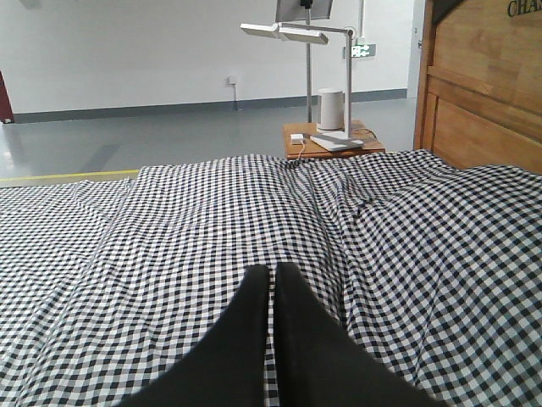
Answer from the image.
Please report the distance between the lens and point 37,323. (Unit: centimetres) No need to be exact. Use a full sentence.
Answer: In camera coordinates, point 37,323 has a depth of 82 centimetres.
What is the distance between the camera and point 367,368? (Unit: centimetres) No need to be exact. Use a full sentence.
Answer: The camera is separated from point 367,368 by 7 centimetres.
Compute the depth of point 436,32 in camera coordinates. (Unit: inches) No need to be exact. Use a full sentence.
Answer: The depth of point 436,32 is 53 inches.
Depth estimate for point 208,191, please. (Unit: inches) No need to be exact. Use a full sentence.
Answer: The distance from the camera to point 208,191 is 47 inches.
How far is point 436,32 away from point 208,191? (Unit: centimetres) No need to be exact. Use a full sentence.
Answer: The Euclidean distance from point 436,32 to point 208,191 measures 87 centimetres.
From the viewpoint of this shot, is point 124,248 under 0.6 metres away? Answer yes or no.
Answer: no
